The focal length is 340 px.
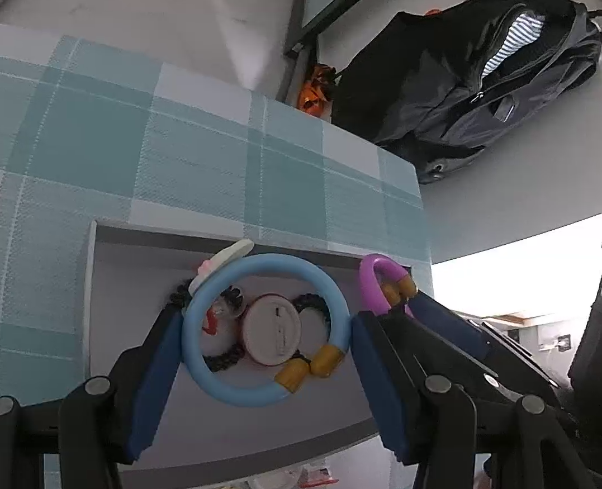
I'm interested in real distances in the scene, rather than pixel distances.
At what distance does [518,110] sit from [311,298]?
39.6 cm

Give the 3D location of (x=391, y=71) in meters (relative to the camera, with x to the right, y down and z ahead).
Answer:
(0.142, -0.257, 0.460)

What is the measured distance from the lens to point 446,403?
0.232ft

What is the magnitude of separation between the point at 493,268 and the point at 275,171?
0.489 meters

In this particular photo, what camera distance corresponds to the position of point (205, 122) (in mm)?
209

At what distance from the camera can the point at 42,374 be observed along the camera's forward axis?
0.386 feet

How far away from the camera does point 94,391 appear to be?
6.8 centimetres

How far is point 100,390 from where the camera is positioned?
69 millimetres

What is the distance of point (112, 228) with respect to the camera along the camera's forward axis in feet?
0.337

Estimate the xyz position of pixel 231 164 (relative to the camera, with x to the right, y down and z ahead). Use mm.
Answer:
(-45, -52, 216)

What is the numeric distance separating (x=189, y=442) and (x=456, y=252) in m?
0.472

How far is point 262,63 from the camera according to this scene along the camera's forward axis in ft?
3.009

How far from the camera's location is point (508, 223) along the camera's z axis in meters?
0.439

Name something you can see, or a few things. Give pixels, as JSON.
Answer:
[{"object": "light-blue bangle", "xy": [266, 328]}]

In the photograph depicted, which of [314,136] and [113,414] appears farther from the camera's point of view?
[314,136]

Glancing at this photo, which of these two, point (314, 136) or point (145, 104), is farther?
point (314, 136)

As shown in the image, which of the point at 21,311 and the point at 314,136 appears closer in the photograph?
the point at 21,311

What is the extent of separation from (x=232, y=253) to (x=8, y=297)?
11.2 cm
